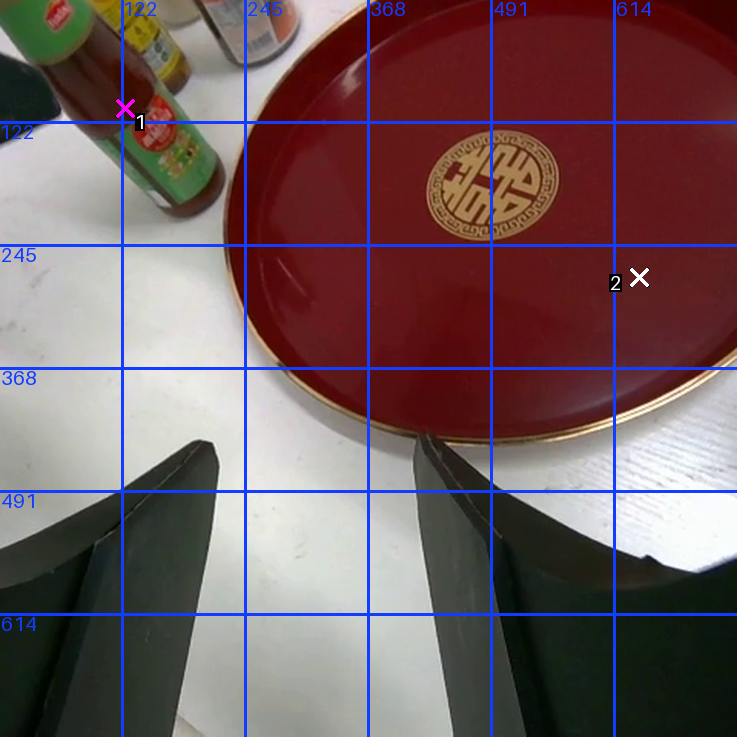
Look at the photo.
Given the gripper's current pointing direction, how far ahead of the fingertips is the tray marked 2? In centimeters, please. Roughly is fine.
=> About 14 centimeters.
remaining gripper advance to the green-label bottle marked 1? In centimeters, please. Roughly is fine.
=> The green-label bottle marked 1 is 23 centimeters ahead.
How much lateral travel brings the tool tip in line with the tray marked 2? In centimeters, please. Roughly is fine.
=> Probably 15 centimeters to the right.
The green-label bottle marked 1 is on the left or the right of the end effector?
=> Left, no doubt.
